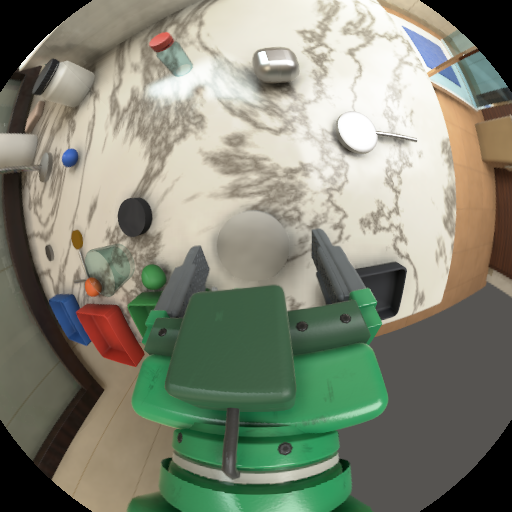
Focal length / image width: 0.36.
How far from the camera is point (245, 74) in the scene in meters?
0.12

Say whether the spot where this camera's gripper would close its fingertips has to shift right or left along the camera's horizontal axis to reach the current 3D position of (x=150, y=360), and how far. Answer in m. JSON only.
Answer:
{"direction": "left", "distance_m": 0.044}

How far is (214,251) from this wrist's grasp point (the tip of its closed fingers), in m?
0.05

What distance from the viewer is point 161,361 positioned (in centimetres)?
5.8

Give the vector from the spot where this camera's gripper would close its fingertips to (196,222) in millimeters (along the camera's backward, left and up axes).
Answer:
(-21, 62, 30)

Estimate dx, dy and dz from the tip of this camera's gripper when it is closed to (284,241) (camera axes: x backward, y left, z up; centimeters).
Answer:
(-1.2, -2.6, 0.9)

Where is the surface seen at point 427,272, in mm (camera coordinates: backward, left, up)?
(-179, -245, -24)

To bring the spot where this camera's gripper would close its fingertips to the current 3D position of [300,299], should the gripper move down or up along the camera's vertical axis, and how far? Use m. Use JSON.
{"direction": "down", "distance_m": 0.054}

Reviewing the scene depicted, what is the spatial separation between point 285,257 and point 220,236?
0.215ft

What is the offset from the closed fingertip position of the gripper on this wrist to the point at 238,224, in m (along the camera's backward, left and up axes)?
(-0.009, 0.017, 0.024)

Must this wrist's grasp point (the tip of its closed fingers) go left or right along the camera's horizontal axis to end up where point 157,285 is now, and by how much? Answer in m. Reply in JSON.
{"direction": "left", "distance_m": 0.109}

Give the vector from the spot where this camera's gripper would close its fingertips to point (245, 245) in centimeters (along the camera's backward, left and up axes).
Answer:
(-1.5, 1.1, 0.5)

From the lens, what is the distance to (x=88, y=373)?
1.017 ft

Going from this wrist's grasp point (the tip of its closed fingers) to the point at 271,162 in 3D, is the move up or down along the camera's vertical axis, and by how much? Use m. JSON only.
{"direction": "up", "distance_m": 0.083}

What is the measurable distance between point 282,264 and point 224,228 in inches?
2.58

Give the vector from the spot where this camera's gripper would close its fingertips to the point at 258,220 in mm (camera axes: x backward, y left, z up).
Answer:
(-7, -1, 28)

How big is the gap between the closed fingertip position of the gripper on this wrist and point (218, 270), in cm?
5.8

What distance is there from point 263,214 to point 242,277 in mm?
66

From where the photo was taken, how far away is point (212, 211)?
17.5 cm

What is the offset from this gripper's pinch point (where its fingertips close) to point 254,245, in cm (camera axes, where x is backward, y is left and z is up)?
(-1.4, 0.2, 0.5)
